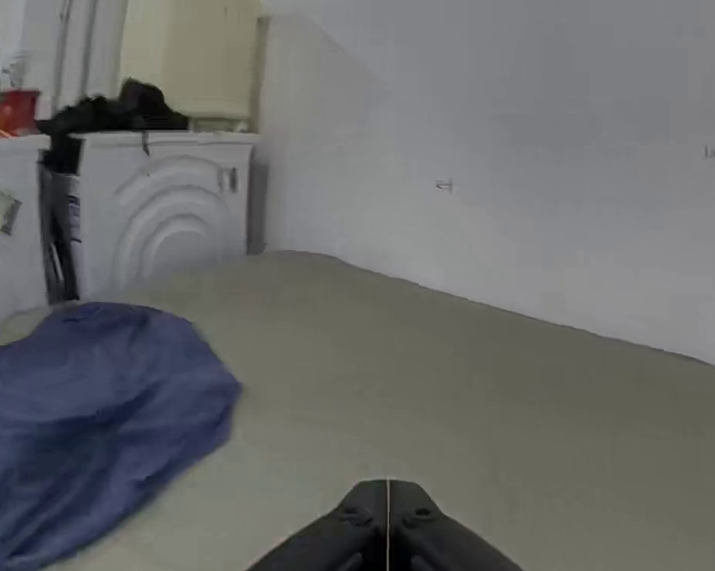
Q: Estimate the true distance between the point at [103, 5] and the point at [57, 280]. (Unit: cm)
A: ~131.7 centimeters
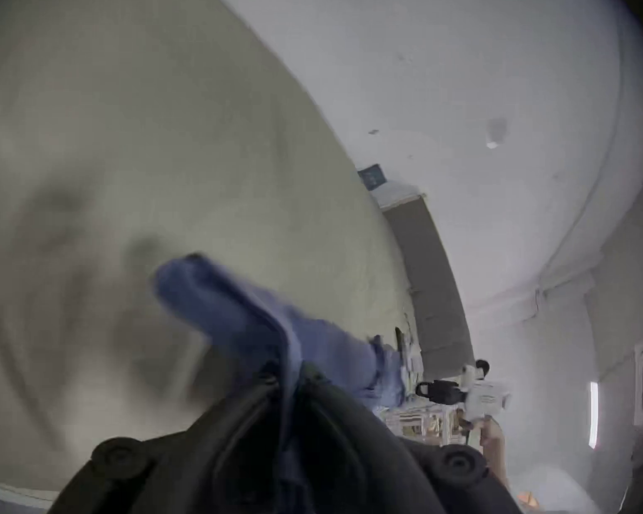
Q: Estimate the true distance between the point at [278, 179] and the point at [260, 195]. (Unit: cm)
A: ~7.1 centimeters
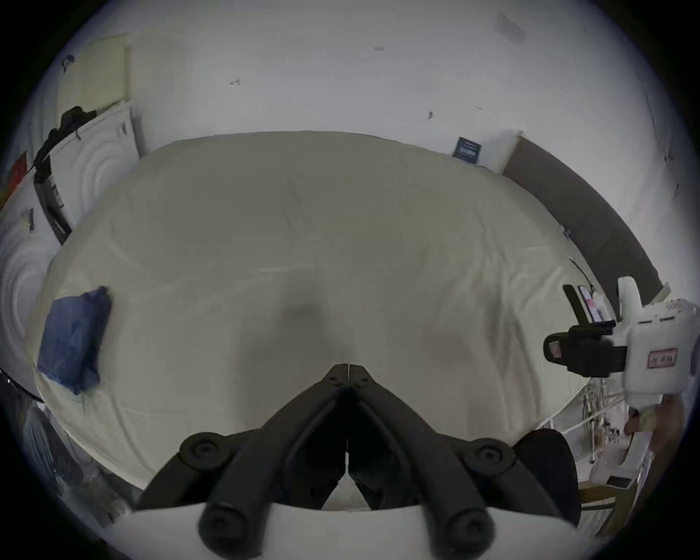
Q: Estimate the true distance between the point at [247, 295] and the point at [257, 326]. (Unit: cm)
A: ~4.3 centimeters
